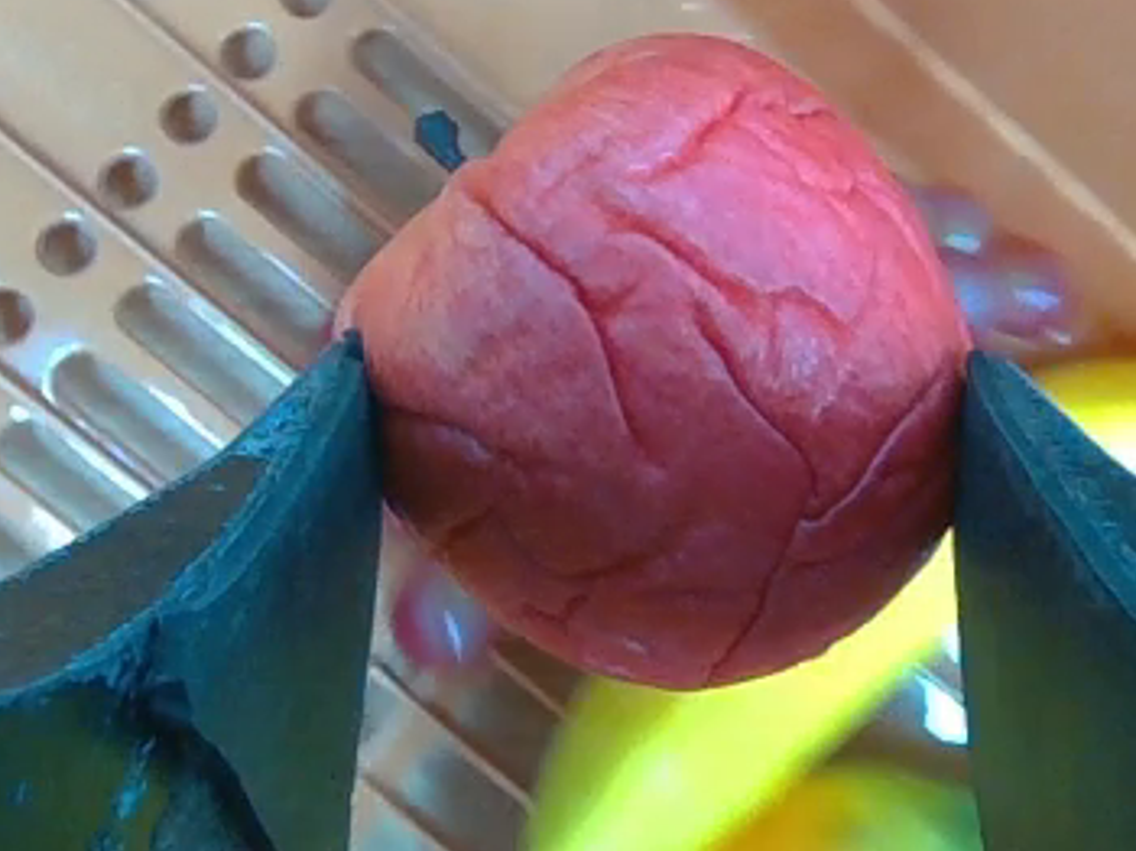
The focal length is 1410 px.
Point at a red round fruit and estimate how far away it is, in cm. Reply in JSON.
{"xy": [660, 355], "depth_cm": 11.9}
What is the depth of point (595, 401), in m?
0.120
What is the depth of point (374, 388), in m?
0.130
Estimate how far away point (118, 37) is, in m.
0.254
